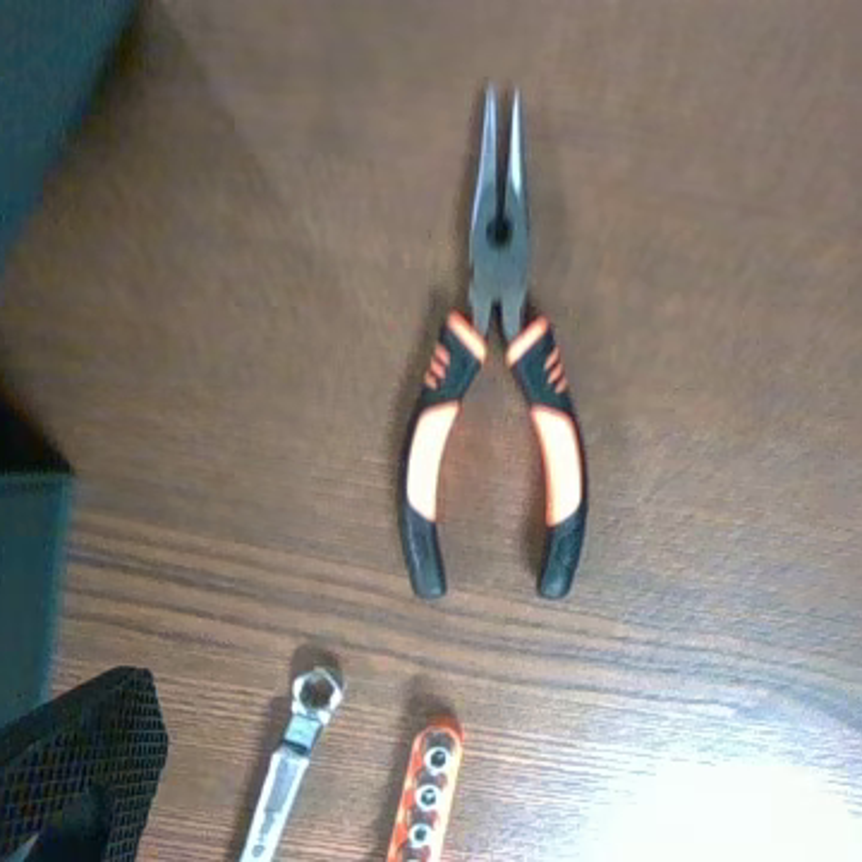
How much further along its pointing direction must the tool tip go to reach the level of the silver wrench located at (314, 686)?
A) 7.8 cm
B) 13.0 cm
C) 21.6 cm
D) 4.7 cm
B
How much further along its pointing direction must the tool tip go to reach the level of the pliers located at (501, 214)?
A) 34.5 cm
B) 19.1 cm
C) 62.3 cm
B
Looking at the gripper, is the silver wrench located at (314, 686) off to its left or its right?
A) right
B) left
B
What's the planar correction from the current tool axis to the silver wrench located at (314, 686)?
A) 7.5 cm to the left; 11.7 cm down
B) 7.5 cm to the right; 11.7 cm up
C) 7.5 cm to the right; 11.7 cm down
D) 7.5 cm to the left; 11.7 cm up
A
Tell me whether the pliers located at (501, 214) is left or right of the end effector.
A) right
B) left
B
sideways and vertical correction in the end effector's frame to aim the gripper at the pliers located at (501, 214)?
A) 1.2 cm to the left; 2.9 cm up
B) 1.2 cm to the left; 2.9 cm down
A
